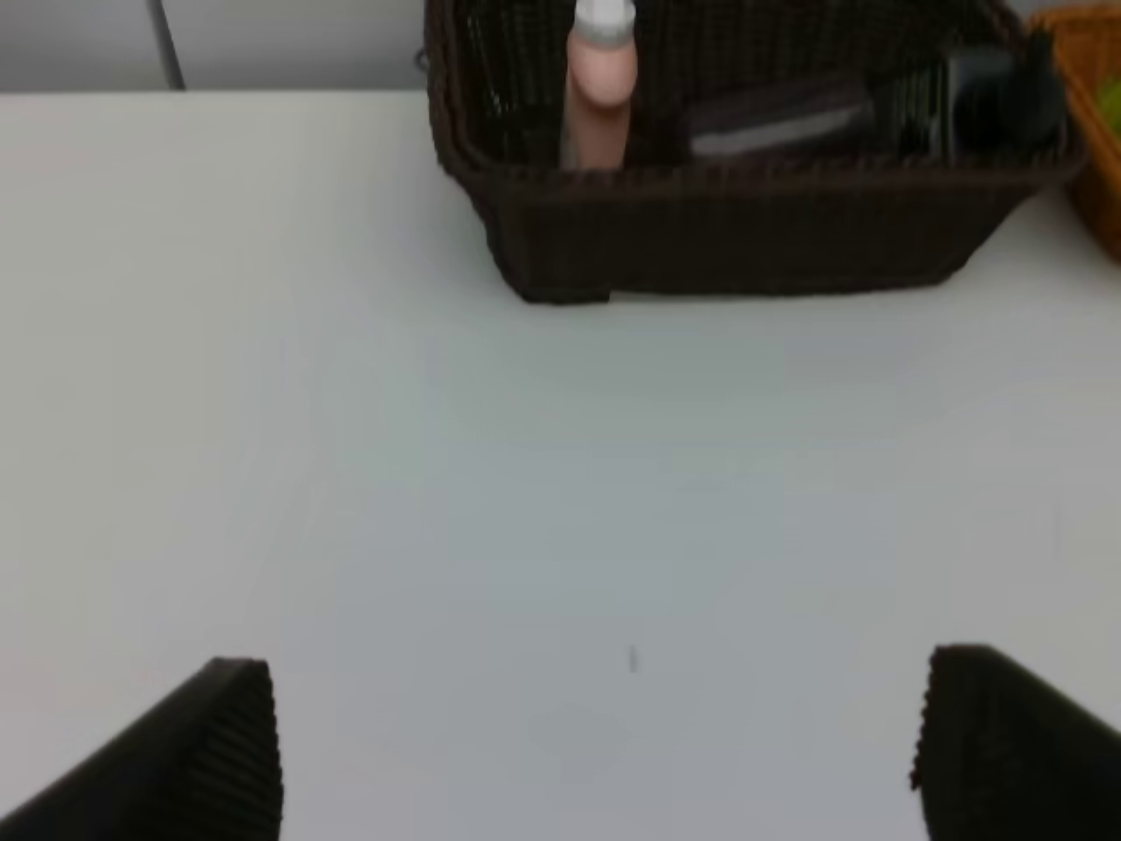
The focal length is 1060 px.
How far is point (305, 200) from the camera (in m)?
0.57
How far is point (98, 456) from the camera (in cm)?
47.2
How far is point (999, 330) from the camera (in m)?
0.54
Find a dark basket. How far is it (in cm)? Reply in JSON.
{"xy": [818, 226], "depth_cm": 49.5}
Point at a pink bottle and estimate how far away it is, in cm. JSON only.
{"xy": [601, 42], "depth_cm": 48.7}
